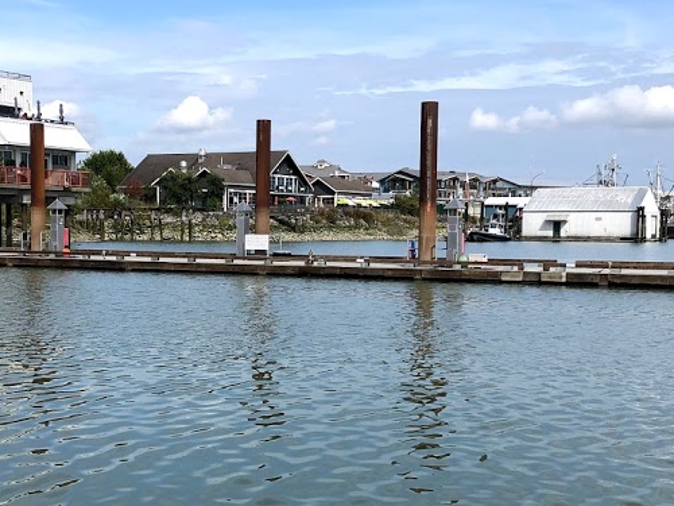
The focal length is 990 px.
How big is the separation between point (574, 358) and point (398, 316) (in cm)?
860

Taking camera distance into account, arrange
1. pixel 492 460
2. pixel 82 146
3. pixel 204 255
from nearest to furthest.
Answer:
1. pixel 492 460
2. pixel 204 255
3. pixel 82 146

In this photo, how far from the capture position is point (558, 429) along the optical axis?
13.9 metres

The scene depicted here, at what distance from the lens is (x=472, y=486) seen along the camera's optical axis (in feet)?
36.1

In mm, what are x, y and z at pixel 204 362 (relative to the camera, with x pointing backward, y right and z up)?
(-19556, -2651, -2182)

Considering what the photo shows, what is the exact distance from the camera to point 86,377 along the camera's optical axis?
57.2 feet

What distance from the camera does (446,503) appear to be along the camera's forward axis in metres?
10.3

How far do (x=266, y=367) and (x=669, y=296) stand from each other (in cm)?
2145

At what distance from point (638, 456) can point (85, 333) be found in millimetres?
14900

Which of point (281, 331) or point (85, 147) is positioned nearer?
point (281, 331)

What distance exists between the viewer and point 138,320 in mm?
26883

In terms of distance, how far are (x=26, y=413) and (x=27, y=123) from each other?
52652mm

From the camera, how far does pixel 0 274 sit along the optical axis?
148 feet

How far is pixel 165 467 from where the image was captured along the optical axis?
11425 mm

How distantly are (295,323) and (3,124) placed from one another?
134 ft

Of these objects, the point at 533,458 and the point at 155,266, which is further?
the point at 155,266

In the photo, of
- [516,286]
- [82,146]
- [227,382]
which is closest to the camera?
[227,382]

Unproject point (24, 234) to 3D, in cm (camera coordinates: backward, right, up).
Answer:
(-6757, -2159, 129)

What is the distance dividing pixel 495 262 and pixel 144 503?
1383 inches

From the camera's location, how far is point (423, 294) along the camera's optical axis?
1421 inches

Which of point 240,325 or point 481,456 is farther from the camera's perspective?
point 240,325

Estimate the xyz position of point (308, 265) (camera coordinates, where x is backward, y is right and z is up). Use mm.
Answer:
(-43437, -1293, -555)

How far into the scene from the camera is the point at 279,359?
2002cm
